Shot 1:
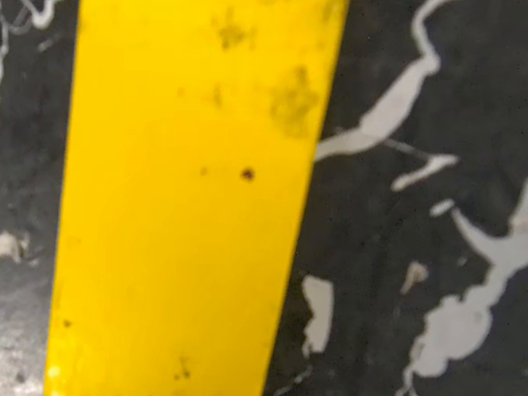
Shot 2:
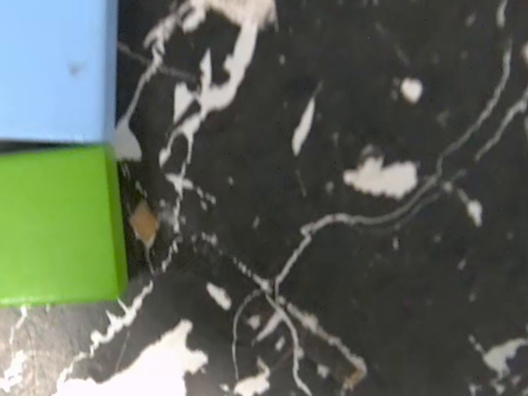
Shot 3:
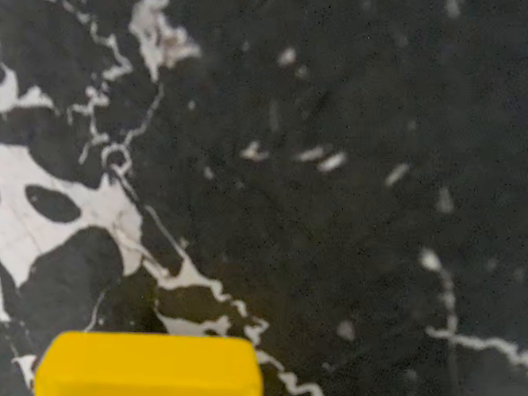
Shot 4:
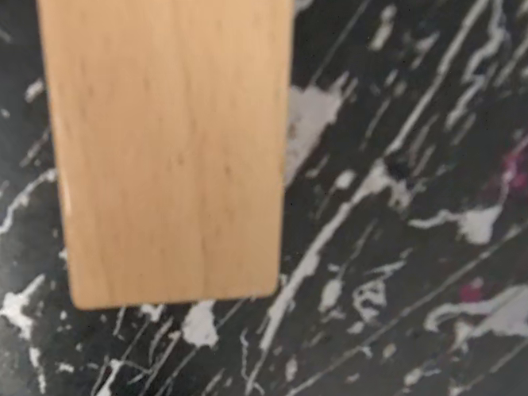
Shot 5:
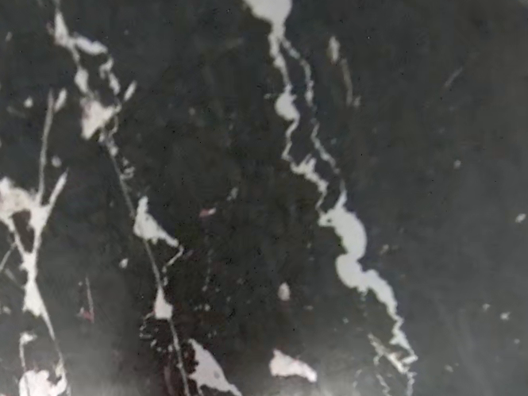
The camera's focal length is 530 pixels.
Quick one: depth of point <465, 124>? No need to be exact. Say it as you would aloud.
twelve centimetres

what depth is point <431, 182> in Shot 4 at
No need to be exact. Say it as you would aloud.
ten centimetres

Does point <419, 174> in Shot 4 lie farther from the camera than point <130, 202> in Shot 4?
yes

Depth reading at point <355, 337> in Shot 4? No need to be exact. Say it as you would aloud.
ten centimetres

